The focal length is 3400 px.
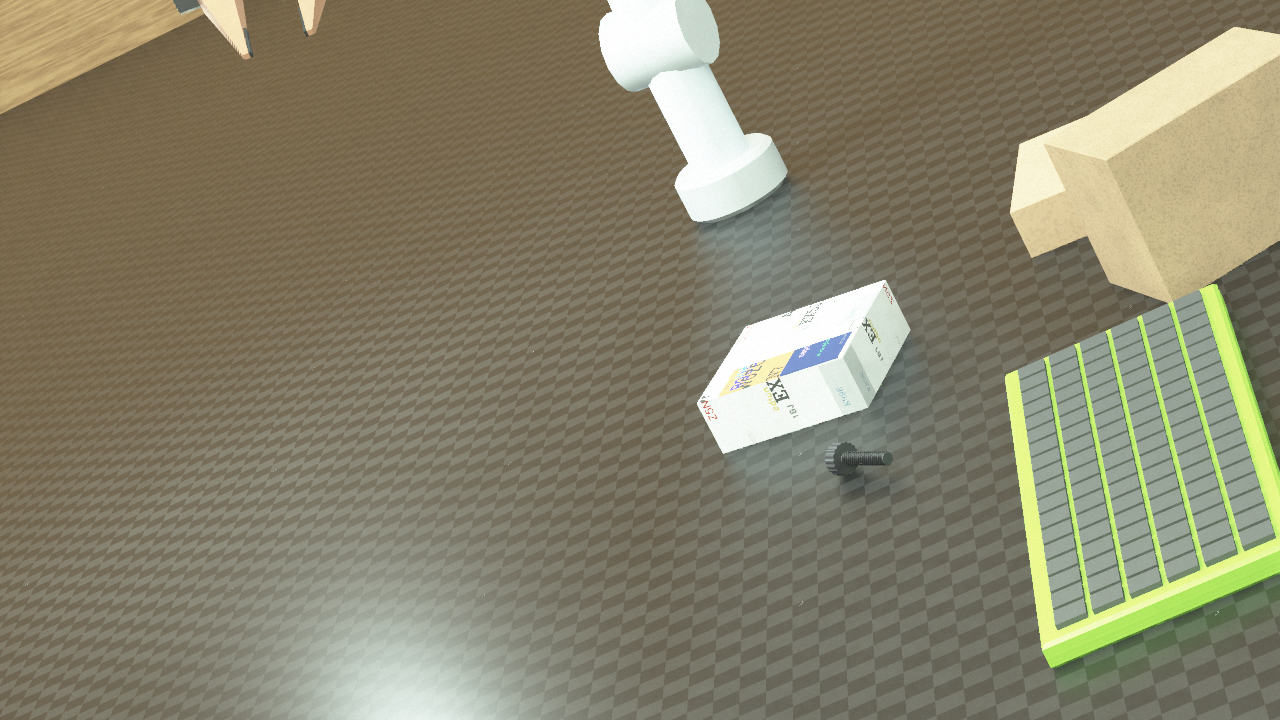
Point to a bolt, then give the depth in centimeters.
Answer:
[850,458], 193.7 centimeters

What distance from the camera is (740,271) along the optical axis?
2389 millimetres

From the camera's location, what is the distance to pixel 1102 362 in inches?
73.63

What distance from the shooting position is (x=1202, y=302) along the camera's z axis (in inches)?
73.98

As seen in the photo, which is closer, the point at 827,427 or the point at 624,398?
the point at 827,427

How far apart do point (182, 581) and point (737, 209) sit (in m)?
0.49

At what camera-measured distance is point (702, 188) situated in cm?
251.1

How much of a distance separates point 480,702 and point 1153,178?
1.578ft

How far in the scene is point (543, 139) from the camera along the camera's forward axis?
3.00m

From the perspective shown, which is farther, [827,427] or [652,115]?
[652,115]

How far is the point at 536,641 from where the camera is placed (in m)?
1.95

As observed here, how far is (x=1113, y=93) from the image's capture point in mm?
2348

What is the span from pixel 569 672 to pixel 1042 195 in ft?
1.51

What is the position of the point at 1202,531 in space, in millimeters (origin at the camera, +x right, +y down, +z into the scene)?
(268, 82, 1620)

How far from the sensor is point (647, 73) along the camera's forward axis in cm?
249.6

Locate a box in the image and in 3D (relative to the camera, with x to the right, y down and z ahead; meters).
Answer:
(805, 367), at (0.099, 0.004, 2.029)

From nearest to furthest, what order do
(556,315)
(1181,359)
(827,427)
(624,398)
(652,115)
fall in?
(1181,359), (827,427), (624,398), (556,315), (652,115)

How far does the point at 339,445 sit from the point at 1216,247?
2.534 feet

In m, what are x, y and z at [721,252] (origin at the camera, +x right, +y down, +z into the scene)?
(0.059, -0.077, 2.451)
